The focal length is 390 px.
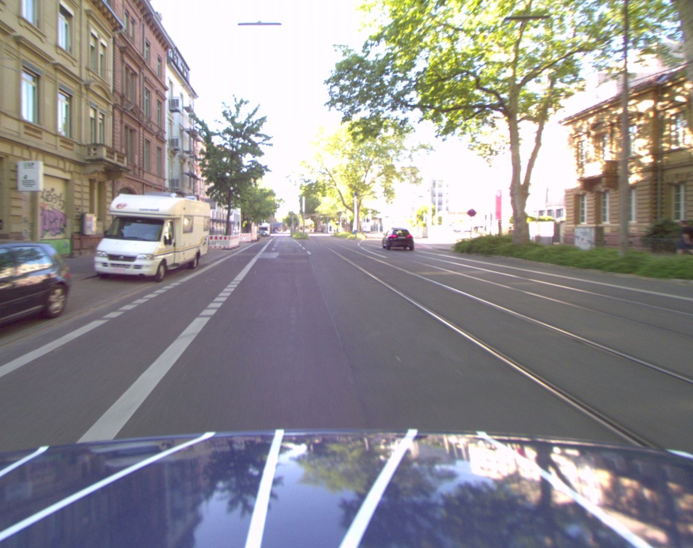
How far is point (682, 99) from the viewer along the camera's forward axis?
2539 cm

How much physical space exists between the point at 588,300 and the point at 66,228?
19171 mm

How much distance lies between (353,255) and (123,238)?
39.1 ft

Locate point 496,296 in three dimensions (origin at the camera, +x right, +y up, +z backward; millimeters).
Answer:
(3255, -461, -9740)

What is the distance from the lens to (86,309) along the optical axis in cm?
777

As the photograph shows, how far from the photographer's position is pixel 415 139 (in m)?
64.6

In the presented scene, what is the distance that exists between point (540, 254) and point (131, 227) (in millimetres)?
17435

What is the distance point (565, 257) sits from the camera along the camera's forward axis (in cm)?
1787

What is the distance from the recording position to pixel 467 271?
49.2 ft

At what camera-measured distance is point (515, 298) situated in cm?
974

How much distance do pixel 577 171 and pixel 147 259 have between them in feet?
111

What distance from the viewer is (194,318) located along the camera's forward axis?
7235mm

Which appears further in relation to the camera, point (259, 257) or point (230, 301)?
point (259, 257)

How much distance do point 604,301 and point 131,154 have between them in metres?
24.4

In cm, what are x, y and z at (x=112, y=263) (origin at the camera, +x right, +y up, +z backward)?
(-686, 28, -1052)

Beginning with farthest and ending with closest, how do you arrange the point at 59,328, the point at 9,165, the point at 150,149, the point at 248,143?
1. the point at 248,143
2. the point at 150,149
3. the point at 9,165
4. the point at 59,328

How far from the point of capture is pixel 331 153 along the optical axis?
196ft

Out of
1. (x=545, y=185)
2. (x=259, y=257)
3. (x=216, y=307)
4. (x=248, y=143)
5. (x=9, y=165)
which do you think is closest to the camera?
(x=216, y=307)

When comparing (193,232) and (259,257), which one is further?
(259,257)

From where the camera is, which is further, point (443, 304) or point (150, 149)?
point (150, 149)

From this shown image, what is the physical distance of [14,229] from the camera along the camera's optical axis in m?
12.3

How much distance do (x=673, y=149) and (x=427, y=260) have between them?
60.0 ft

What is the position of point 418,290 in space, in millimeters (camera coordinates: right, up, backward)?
(1633, -362, -10266)
